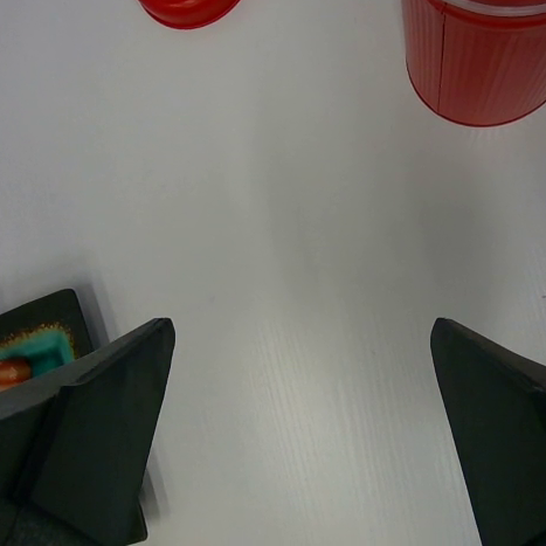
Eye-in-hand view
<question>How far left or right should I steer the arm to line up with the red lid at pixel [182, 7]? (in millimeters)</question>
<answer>89 millimeters to the left, approximately.</answer>
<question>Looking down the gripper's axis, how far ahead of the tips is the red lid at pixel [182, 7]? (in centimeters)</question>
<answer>I'd say 28.6 centimeters.</answer>
